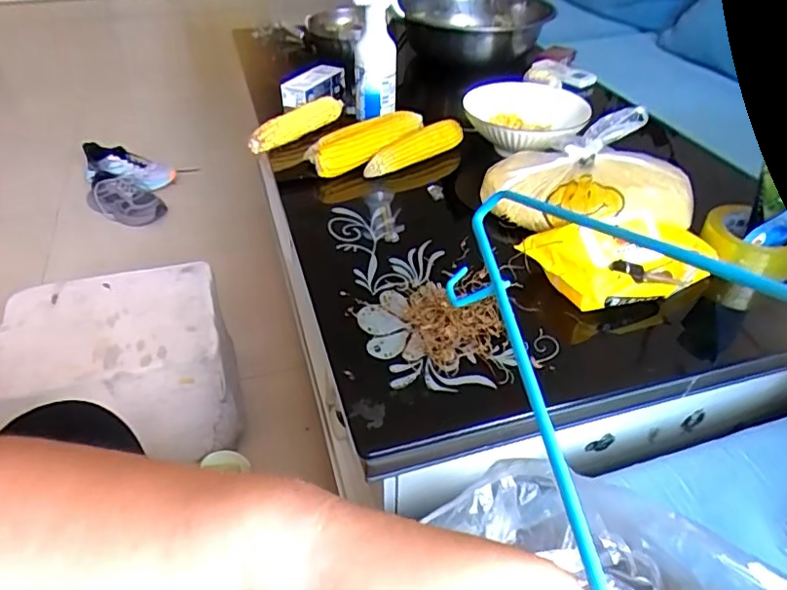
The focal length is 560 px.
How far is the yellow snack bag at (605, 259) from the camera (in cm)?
62.8
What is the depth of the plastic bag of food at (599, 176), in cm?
72.0
